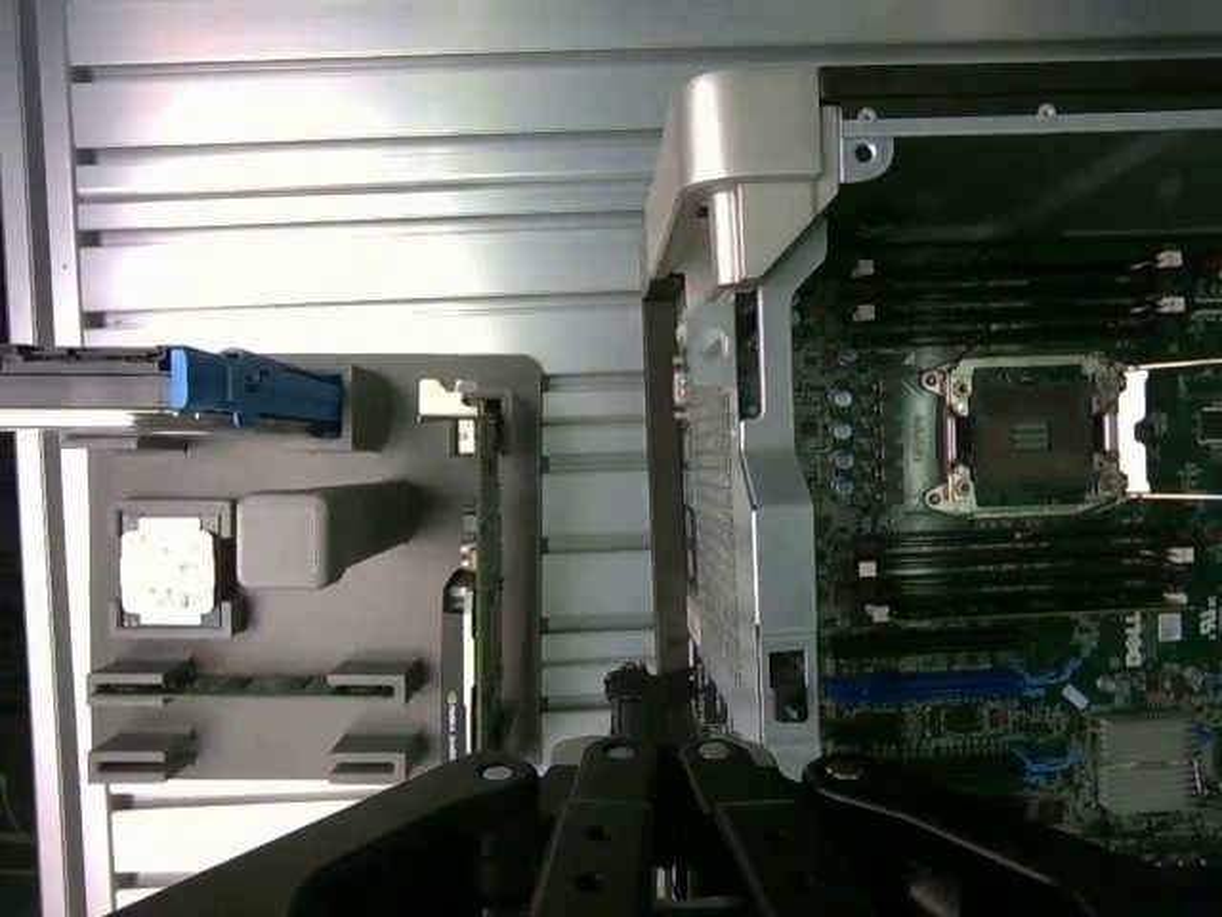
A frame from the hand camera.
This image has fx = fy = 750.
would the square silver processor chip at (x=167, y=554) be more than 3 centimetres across Yes
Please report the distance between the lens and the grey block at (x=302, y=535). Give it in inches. 8.8
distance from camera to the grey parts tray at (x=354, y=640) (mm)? 364
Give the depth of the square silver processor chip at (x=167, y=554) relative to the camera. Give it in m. 0.347
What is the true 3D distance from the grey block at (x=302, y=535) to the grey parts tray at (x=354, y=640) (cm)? 15.8
